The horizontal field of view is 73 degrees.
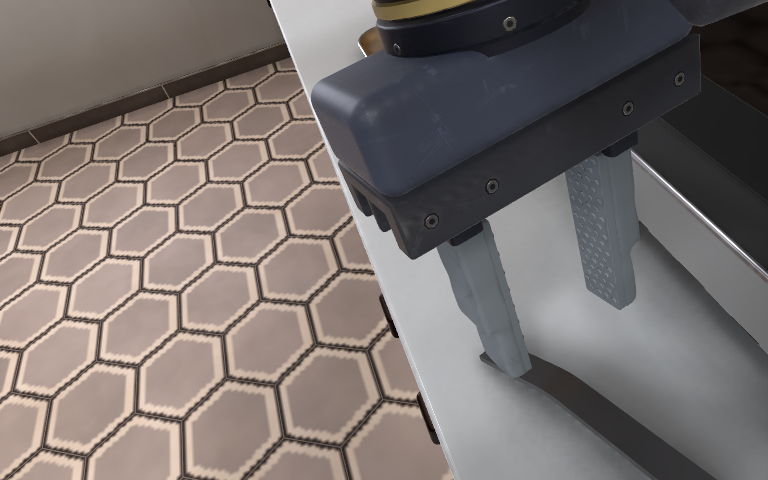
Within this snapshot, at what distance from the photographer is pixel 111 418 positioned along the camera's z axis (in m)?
1.323

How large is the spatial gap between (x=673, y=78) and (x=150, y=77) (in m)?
2.531

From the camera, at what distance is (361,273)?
147.5 cm

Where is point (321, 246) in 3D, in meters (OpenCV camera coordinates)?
(-0.191, 0.020, 1.577)

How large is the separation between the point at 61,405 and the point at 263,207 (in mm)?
808

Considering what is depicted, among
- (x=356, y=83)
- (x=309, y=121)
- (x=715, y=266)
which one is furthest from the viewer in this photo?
(x=309, y=121)

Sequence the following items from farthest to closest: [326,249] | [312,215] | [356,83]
[312,215]
[326,249]
[356,83]

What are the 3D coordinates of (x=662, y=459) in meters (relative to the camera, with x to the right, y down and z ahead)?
(0.128, 0.101, 0.237)

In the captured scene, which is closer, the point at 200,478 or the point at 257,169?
the point at 200,478

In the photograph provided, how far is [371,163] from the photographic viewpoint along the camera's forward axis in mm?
133

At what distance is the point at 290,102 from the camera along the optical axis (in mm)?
2163

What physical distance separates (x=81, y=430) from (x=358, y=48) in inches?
49.00

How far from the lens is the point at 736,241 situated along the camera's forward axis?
25.6cm

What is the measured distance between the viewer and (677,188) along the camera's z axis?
285 millimetres

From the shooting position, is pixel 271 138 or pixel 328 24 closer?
pixel 328 24

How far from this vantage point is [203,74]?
2.366 m

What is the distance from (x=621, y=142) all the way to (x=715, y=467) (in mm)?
193

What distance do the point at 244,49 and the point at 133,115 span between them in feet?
1.944

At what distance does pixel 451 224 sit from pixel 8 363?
181.0 centimetres

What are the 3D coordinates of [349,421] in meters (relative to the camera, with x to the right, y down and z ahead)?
(-0.080, 0.420, 1.191)

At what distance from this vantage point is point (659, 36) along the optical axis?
15.0 cm

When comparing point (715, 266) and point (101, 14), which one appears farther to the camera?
point (101, 14)

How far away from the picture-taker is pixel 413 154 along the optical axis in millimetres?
133
